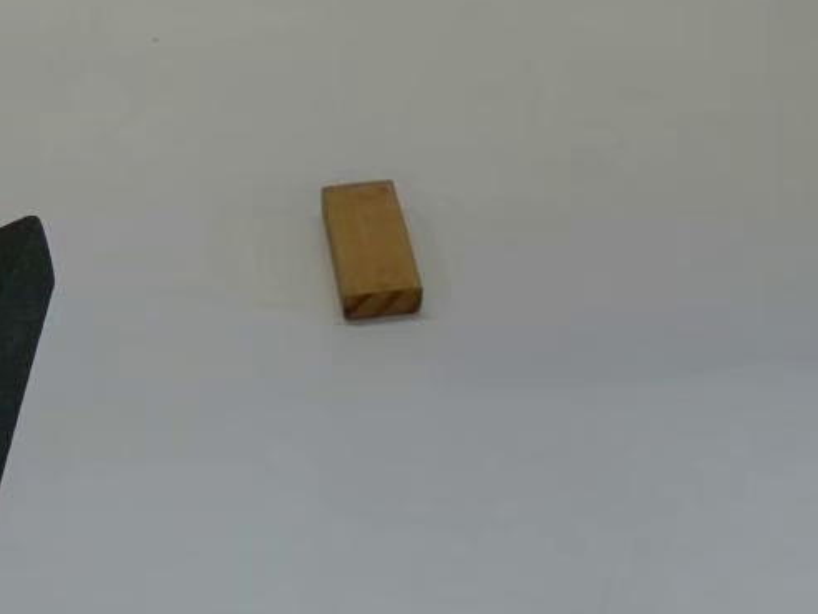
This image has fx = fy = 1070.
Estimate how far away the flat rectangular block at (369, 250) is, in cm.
40.0
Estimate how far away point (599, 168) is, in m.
0.46
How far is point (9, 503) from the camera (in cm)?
34.2
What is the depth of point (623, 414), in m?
0.37
